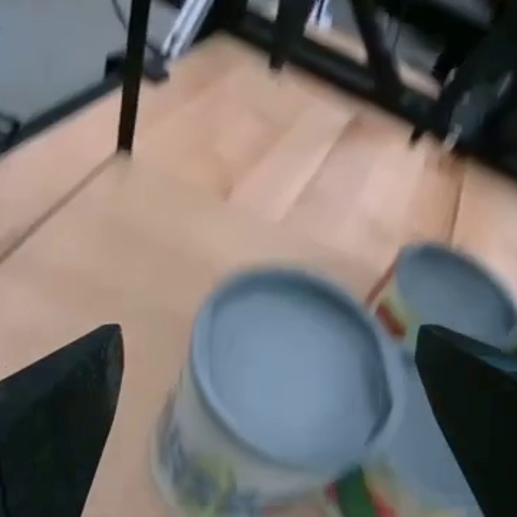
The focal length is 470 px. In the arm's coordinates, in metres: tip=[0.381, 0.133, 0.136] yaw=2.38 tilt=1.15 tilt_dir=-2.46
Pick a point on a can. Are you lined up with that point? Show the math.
Can: pixel (283, 408)
Spot straight below the gripper: (242, 398)
Error right in the picture ≈ 0.012 m
Error up in the picture ≈ -0.001 m
Picture right, in the arm's axes = (cos(yaw), sin(yaw)) = (cos(2.38), sin(2.38)) = (-0.724, 0.690)
Picture up, in the arm's axes = (-sin(yaw), cos(yaw)) = (-0.690, -0.724)
Move = error right · picture right + error up · picture up = 0.012 · (-0.724, 0.690) + (-0.001) · (-0.690, -0.724) = (-0.008, 0.009) m
Goal = tip + move = (0.381, 0.133) + (-0.008, 0.009) = (0.373, 0.142) m
Distance to move = √((-0.008)² + 0.009²) = 0.012 m
Lined up (within 0.02 m)? 0.012 < 0.02, so yes
